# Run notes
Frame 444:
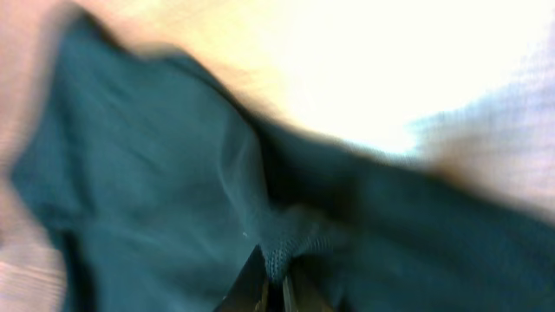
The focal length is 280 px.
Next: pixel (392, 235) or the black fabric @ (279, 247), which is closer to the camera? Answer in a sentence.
Of pixel (392, 235) and the black fabric @ (279, 247), the one in front from the camera's view is the black fabric @ (279, 247).
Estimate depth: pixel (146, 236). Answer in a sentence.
The estimated depth of pixel (146, 236) from the camera is 22.3 cm.
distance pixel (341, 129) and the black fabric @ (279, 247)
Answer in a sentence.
The distance from pixel (341, 129) to the black fabric @ (279, 247) is 8.2 cm.
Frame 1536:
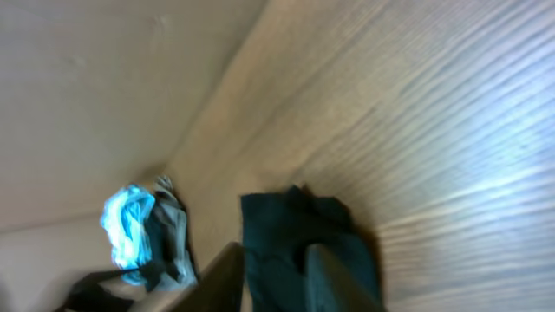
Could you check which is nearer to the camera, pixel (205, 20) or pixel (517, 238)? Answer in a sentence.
Between pixel (205, 20) and pixel (517, 238), the lens is nearest to pixel (517, 238).
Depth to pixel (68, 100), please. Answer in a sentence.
In this image, the depth of pixel (68, 100) is roughly 50.3 cm.
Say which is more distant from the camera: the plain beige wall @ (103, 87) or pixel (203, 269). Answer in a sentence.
Comparing pixel (203, 269) and the plain beige wall @ (103, 87), the more distant object is pixel (203, 269).
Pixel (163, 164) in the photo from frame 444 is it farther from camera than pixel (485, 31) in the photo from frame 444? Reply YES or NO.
YES
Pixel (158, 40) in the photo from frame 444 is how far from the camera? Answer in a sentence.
The distance from the camera to pixel (158, 40) in the photo from frame 444 is 20.3 cm.
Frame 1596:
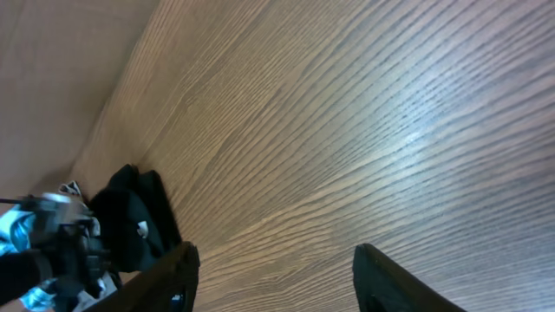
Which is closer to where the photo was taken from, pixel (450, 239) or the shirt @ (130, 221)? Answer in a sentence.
Between pixel (450, 239) and the shirt @ (130, 221), the one closer to the camera is pixel (450, 239).
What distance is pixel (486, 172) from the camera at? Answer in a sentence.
The distance between the camera and pixel (486, 172) comes out to 22.0 cm.
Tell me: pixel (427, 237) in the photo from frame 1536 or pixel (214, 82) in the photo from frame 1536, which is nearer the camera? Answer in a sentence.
From the camera's viewpoint, the closer of pixel (427, 237) in the photo from frame 1536 and pixel (214, 82) in the photo from frame 1536 is pixel (427, 237) in the photo from frame 1536.
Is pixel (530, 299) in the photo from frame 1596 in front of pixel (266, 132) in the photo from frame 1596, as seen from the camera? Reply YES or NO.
YES
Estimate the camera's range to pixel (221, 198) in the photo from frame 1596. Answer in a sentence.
Seen from the camera, pixel (221, 198) in the photo from frame 1596 lies at a depth of 41.0 cm.
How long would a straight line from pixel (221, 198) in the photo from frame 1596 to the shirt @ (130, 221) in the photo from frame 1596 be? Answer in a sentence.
The distance from pixel (221, 198) in the photo from frame 1596 to the shirt @ (130, 221) in the photo from frame 1596 is 24.0 cm.
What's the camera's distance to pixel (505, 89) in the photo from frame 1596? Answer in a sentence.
The estimated depth of pixel (505, 89) in the photo from frame 1596 from the camera is 20.7 cm.
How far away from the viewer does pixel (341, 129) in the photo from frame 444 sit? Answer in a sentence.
The distance between the lens and pixel (341, 129) in the photo from frame 444 is 14.9 cm.
